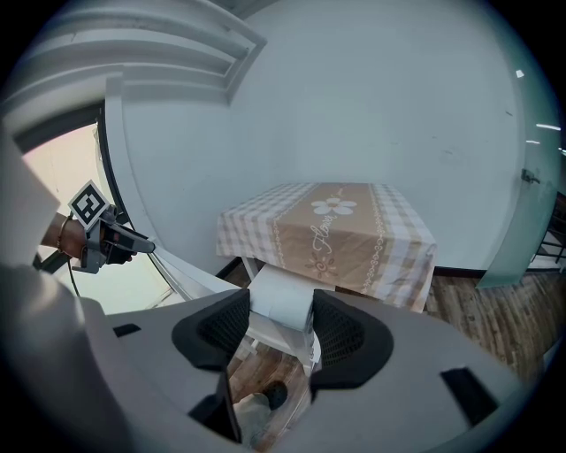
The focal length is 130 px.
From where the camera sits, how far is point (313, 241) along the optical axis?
15.68 inches

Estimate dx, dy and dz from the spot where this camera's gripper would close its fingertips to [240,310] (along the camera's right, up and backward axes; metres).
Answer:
(-0.022, -0.008, 0.025)

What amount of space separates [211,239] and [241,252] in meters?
0.568

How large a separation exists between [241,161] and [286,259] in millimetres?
1113

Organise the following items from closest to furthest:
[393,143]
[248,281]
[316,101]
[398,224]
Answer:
[398,224], [393,143], [316,101], [248,281]

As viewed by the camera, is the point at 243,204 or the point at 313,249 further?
the point at 243,204

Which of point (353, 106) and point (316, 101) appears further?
point (316, 101)

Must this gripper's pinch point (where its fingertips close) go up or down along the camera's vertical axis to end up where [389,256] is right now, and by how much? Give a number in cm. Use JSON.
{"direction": "down", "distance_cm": 3.2}

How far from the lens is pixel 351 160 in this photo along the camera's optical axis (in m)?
0.785

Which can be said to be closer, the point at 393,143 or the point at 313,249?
the point at 313,249

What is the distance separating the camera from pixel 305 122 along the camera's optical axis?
80.7cm

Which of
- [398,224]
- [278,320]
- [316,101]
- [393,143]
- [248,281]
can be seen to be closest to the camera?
[278,320]

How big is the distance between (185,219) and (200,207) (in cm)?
15.3

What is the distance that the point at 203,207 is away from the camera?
0.971 metres

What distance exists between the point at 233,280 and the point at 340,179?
4.161 feet

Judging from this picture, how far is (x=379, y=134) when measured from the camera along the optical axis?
63.0 centimetres

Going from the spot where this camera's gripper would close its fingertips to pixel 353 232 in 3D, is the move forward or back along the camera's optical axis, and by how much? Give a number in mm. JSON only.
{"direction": "forward", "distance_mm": 216}

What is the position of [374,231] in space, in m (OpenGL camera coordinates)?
(0.236, -0.020, -0.304)

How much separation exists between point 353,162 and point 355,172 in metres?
0.072

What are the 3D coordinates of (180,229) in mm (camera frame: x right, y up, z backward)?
(-724, -44, -823)

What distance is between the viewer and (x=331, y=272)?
0.415 meters

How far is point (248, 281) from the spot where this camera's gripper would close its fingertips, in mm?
1197

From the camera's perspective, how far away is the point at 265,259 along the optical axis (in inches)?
22.84

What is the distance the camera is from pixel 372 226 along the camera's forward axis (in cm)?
32.5

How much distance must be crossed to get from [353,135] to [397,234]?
753 mm

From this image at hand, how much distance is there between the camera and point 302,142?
2.900 feet

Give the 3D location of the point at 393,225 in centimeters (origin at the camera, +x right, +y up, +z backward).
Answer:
(30.8, -0.5, -31.1)
